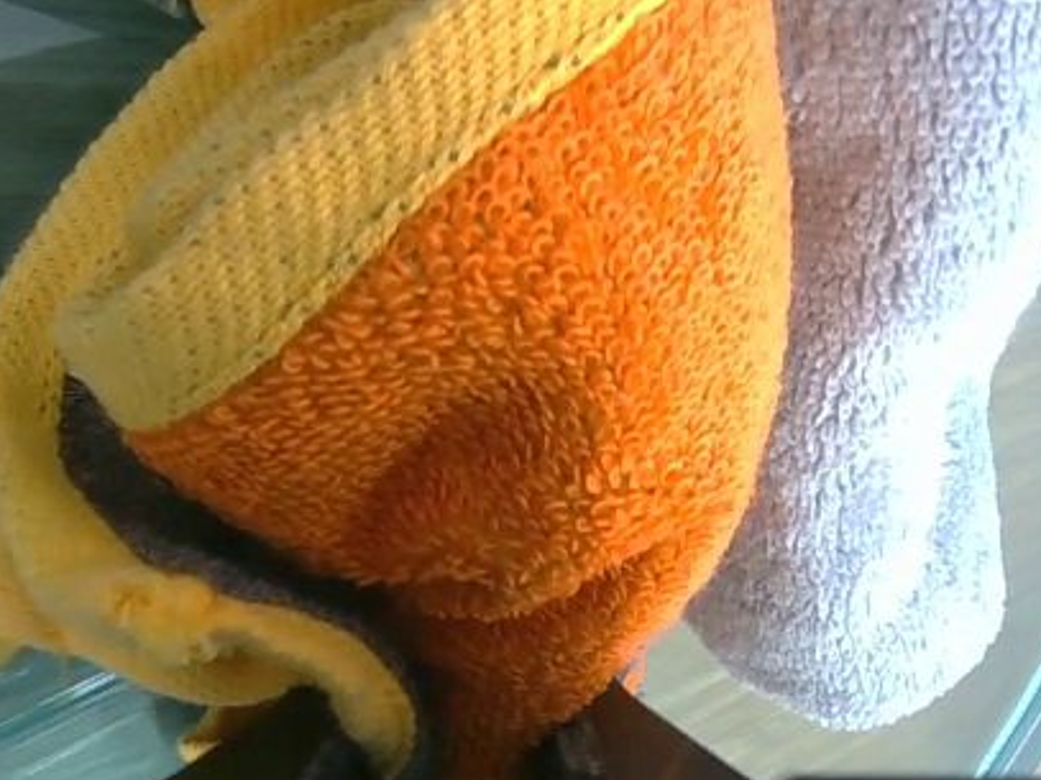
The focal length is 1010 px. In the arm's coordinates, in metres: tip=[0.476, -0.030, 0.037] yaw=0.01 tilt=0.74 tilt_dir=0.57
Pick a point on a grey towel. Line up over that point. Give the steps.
Grey towel: pixel (957, 8)
Going straight down, the gripper lands at: (381, 553)
Offset right in the image ≈ 0.027 m
Offset up in the image ≈ 0.083 m
Image right, in the arm's axes = (cos(yaw), sin(yaw)) = (cos(0.01), sin(0.01)) = (1.000, 0.010)
Image up, in the arm's axes = (-sin(yaw), cos(yaw)) = (-0.010, 1.000)
Move = offset right × image right + offset up × image up = 0.027 × (1.000, 0.010) + 0.083 × (-0.010, 1.000) = (0.026, 0.083) m
Target = tip + move = (0.476, -0.030) + (0.026, 0.083) = (0.502, 0.053) m
Length of the move = √(0.026² + 0.083²) = 0.087 m
Lined up before moving (within 0.02 m)? 0.087 ≥ 0.02, so no
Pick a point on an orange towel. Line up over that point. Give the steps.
Orange towel: pixel (418, 272)
Going straight down, the gripper lands at: (381, 553)
Offset right in the image ≈ -0.032 m (measured parallel to the ground, though from here the point appears right of the landing spot)
Offset up in the image ≈ 0.067 m
Image right, in the arm's axes = (cos(yaw), sin(yaw)) = (cos(0.01), sin(0.01)) = (1.000, 0.010)
Image up, in the arm's axes = (-sin(yaw), cos(yaw)) = (-0.010, 1.000)
Move = offset right × image right + offset up × image up = -0.032 × (1.000, 0.010) + 0.067 × (-0.010, 1.000) = (-0.033, 0.067) m
Target = tip + move = (0.476, -0.030) + (-0.033, 0.067) = (0.443, 0.037) m
Length of the move = √((-0.033)² + 0.067²) = 0.075 m
Lined up before moving (within 0.02 m)? 0.075 ≥ 0.02, so no
